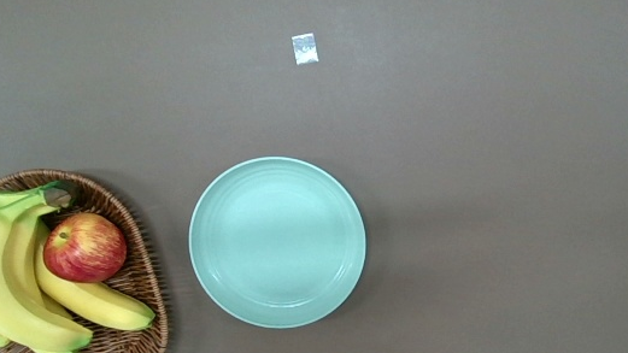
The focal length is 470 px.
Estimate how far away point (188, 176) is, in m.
0.531
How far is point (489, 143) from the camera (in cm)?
52.4
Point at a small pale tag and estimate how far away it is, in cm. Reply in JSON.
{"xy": [305, 49], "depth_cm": 50.3}
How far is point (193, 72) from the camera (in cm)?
50.8
